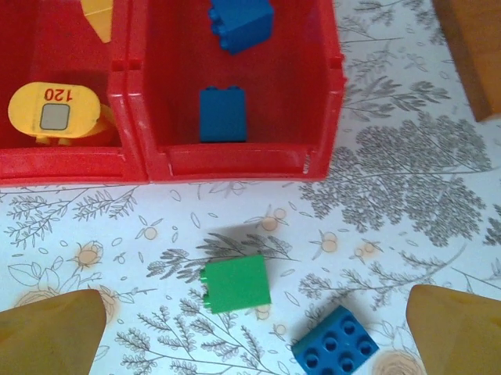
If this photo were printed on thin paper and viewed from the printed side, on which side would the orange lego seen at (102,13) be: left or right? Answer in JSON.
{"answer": "left"}
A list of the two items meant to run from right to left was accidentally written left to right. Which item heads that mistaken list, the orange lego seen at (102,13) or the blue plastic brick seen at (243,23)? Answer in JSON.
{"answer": "the orange lego"}
